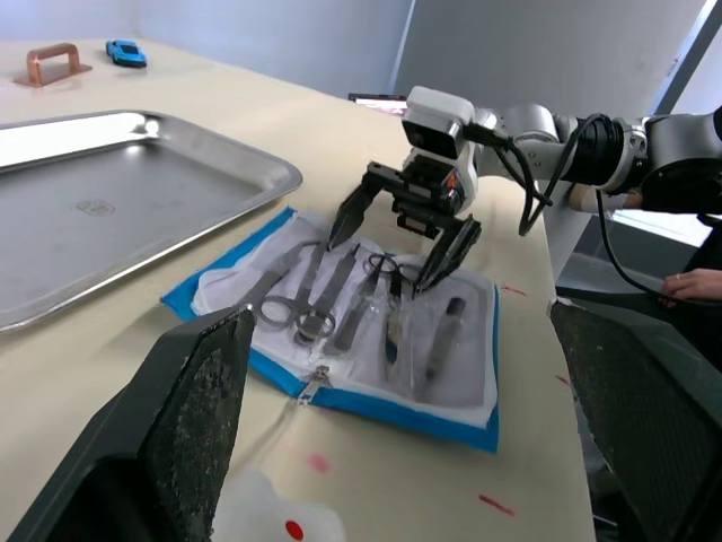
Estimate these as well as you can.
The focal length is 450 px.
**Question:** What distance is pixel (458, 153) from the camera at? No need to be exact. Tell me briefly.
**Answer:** It's about 13 inches away.

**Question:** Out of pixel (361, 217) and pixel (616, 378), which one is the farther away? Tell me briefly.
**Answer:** Farther: pixel (361, 217)

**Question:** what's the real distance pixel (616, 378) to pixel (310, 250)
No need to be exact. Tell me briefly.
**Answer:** They're about 11 inches apart.

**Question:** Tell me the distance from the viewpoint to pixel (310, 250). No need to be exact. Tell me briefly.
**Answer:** It's roughly 13 inches from the lens.

